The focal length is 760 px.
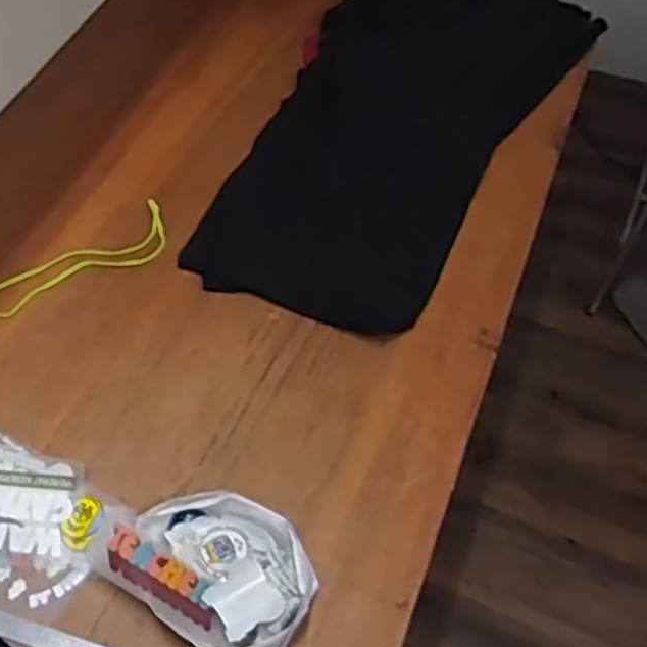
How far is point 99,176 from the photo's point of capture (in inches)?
48.44

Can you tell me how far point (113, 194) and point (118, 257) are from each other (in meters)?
0.16

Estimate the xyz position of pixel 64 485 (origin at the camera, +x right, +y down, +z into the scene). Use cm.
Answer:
(-31.5, 19.7, 87.2)

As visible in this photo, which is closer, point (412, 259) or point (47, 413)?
point (47, 413)

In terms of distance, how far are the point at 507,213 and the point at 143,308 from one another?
1.880ft

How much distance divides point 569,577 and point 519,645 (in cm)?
19.7

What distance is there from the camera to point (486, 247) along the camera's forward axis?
118.7 cm

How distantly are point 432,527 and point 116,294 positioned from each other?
52.8cm

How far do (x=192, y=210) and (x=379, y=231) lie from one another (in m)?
0.33

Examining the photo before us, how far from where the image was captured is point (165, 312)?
1049 mm

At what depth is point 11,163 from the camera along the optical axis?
1.23m

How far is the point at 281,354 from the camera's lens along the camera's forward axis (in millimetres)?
1035

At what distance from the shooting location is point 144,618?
2.586 feet

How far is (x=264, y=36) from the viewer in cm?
144.2

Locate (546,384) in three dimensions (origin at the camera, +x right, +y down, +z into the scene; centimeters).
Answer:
(54.1, 15.8, 202.1)

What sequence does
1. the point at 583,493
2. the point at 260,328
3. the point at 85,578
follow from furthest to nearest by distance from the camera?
the point at 583,493 > the point at 260,328 > the point at 85,578

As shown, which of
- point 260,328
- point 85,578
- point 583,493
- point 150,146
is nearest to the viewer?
point 85,578

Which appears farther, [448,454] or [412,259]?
[412,259]

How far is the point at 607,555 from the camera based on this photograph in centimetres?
178.2

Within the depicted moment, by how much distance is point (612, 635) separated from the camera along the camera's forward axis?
5.486ft

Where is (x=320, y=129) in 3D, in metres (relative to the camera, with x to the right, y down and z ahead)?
(-0.013, -0.325, 1.317)

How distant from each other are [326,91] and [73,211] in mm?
483

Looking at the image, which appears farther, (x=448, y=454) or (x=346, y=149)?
(x=346, y=149)
